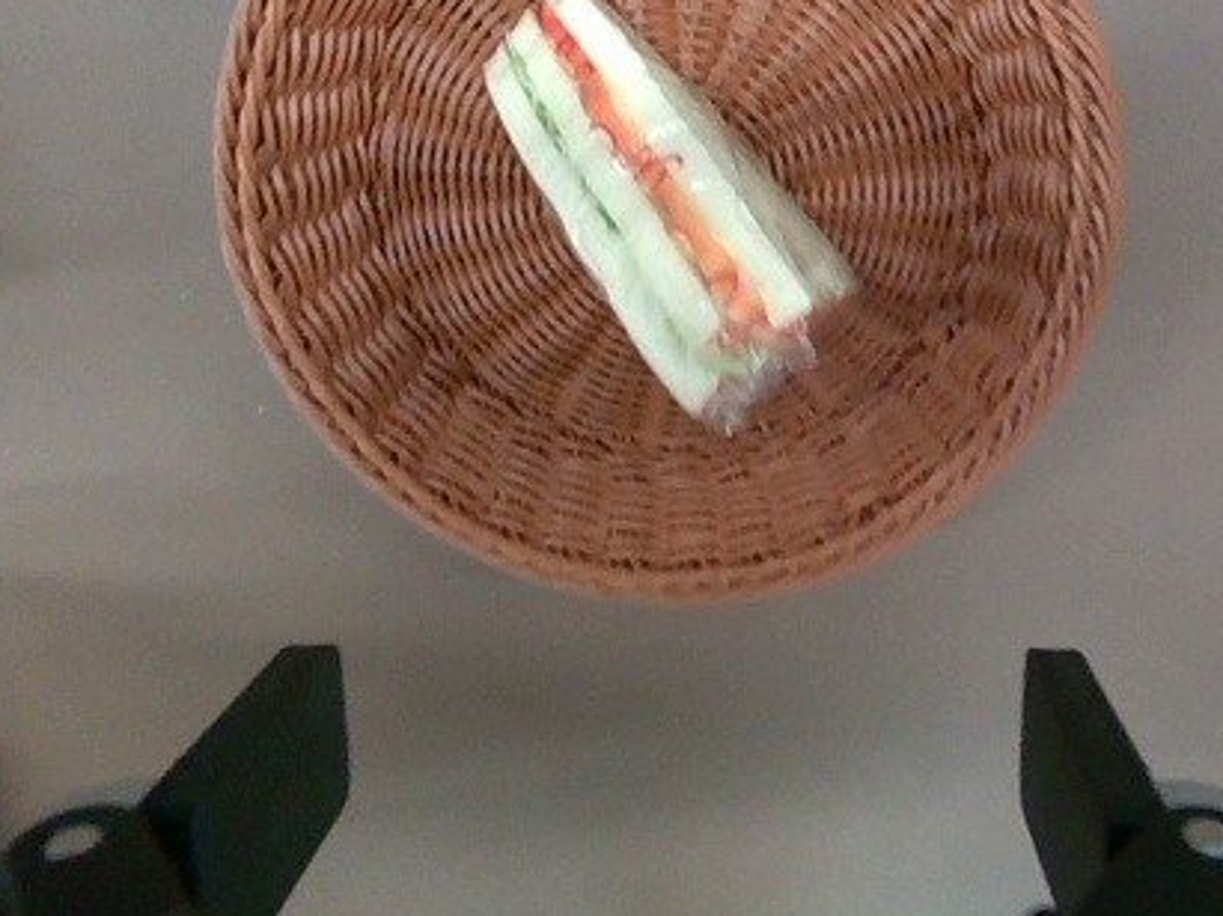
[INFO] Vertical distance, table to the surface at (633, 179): 91 mm
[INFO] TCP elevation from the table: 281 mm
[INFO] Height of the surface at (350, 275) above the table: 25 mm
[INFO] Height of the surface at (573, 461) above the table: 18 mm
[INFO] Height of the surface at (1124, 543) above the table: 0 mm
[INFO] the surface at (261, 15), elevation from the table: 55 mm
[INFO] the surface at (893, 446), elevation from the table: 34 mm
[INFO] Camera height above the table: 420 mm
